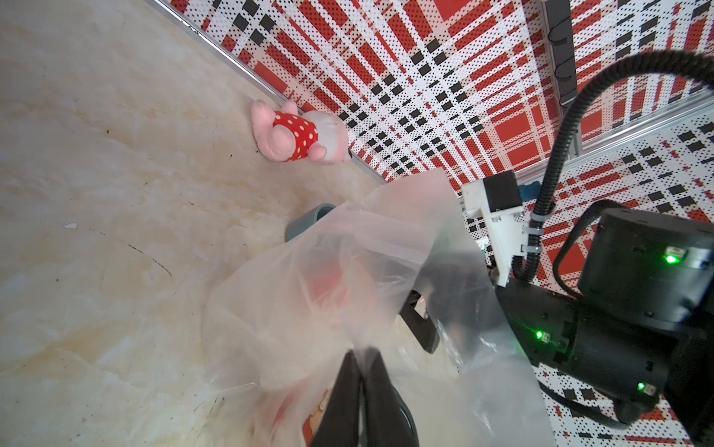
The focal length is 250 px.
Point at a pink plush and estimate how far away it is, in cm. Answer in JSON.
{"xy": [291, 137], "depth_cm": 36.8}
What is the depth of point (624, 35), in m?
0.464
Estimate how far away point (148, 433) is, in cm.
21.2
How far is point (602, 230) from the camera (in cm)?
17.9
